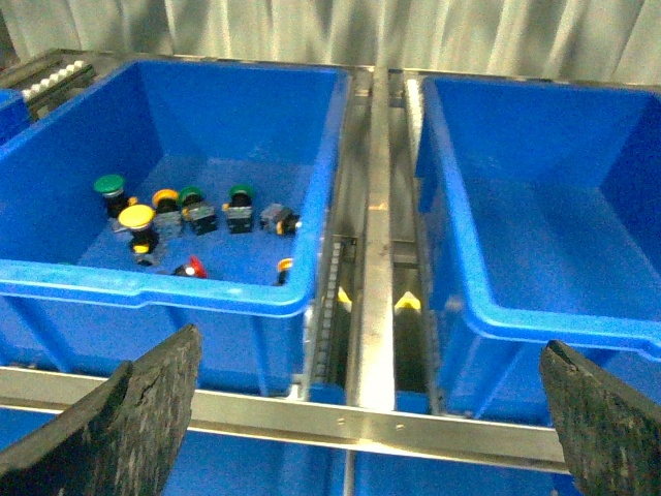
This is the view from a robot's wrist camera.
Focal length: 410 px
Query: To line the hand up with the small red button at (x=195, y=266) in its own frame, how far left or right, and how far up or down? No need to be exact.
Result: 174 mm left / 201 mm down
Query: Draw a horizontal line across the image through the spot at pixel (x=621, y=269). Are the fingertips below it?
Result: yes
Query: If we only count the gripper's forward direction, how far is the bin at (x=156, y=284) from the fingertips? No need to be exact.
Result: 169 mm
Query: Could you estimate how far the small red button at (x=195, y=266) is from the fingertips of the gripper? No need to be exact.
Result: 446 mm
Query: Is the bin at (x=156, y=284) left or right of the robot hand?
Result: left
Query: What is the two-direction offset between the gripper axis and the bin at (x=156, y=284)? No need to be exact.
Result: 133 mm left / 99 mm down
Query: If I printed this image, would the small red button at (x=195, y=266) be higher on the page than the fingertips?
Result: yes
